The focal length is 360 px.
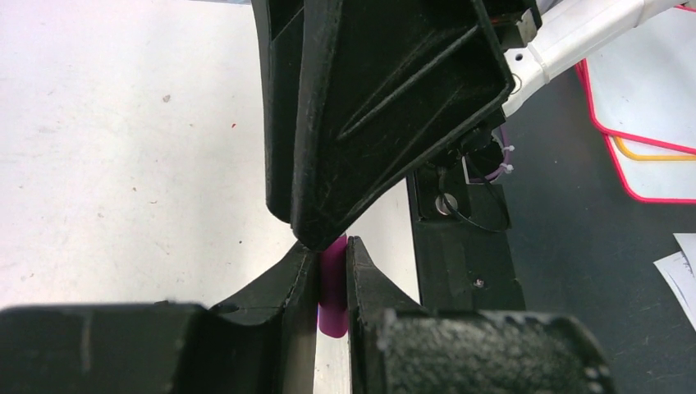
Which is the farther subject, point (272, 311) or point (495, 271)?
point (495, 271)

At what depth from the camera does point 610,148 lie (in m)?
0.514

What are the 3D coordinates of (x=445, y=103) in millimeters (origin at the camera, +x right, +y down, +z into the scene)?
(31, -30, 110)

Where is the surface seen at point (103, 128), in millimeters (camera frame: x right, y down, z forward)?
(-305, -92, 442)

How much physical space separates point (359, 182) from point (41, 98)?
0.529m

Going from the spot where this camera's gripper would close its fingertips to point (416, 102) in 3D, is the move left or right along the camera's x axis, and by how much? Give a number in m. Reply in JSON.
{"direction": "right", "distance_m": 0.026}

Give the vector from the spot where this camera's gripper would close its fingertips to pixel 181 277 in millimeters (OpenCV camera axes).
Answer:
(-178, 67, 244)

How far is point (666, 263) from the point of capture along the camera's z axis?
0.487 m

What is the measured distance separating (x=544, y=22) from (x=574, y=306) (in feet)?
1.112

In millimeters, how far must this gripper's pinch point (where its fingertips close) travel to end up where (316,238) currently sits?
41

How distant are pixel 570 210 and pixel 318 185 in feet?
1.674

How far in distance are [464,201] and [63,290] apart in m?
0.478

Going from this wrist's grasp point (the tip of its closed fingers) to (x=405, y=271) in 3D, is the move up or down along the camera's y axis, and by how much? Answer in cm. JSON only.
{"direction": "down", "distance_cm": 6.8}

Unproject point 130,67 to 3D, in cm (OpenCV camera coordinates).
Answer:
(-29.3, -18.2, 47.8)

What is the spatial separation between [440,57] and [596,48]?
328mm

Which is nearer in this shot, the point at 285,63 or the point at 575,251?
the point at 285,63

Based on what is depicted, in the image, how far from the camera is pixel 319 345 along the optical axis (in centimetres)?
39.0

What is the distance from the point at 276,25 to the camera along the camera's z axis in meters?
0.109

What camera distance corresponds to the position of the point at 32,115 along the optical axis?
17.11 inches

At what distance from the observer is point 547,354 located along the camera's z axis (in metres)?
0.031

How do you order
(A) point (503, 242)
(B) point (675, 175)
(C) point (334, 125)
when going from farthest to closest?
(B) point (675, 175) > (A) point (503, 242) > (C) point (334, 125)

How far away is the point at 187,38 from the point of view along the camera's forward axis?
1.667 feet

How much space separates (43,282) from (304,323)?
418 mm

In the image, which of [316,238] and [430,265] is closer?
[316,238]

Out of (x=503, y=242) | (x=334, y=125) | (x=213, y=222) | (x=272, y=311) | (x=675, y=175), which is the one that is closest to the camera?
(x=272, y=311)

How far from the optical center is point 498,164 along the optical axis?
1.649ft

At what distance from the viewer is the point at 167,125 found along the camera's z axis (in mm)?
455
